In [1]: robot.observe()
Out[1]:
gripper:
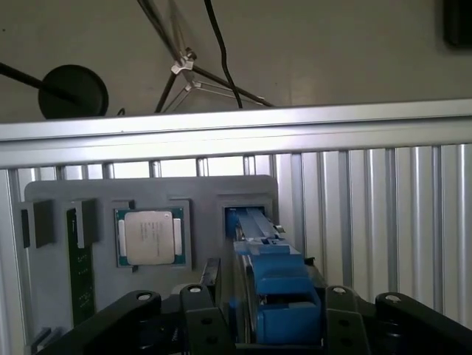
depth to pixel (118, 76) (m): 1.05
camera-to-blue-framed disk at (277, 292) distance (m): 0.10
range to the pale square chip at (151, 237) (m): 0.22
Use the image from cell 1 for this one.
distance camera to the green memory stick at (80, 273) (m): 0.22
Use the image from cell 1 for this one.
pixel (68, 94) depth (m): 1.01
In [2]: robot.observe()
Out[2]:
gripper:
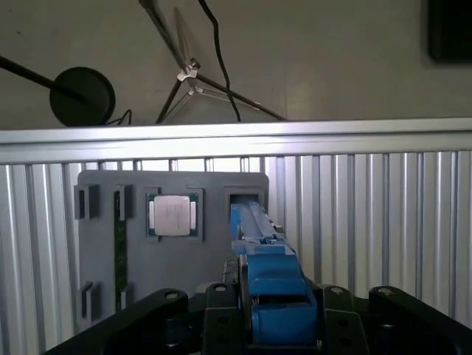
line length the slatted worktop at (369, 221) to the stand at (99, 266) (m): 0.30
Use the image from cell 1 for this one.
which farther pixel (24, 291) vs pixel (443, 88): pixel (443, 88)
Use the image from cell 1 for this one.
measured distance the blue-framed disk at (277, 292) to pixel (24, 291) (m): 0.25
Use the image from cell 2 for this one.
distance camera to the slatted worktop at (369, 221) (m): 0.33
